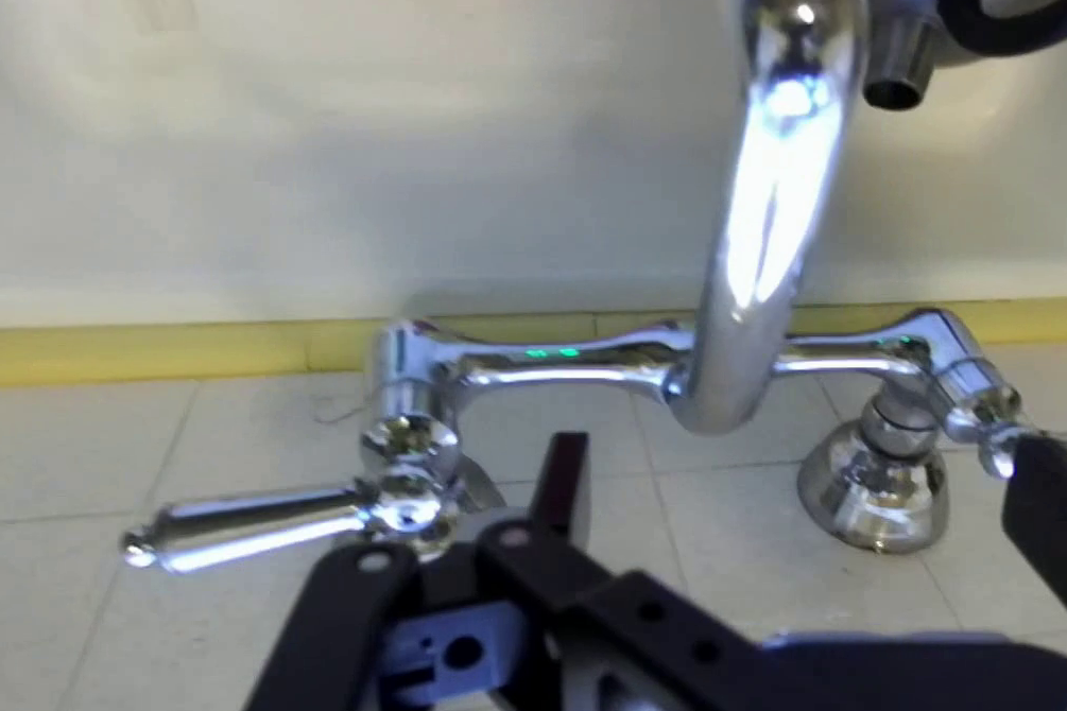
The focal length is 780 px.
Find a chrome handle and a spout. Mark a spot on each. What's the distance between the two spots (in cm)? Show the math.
Chrome handle: pixel (211, 531), depth ≈ 21.1 cm
Spout: pixel (801, 30), depth ≈ 15.5 cm
Difference in the image plane ≈ 18.5 cm
Depth difference = 21.1 - 15.5 = 5.6 cm
Total distance = sqrt(difference in the image plane^2 + depth difference^2) = sqrt(18.5^2 + 5.6^2) = 19.3 cm
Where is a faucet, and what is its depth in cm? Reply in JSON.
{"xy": [702, 366], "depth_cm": 22.9}
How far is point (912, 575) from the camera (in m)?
0.344
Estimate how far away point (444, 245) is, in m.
0.446
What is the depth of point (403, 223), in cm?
45.5
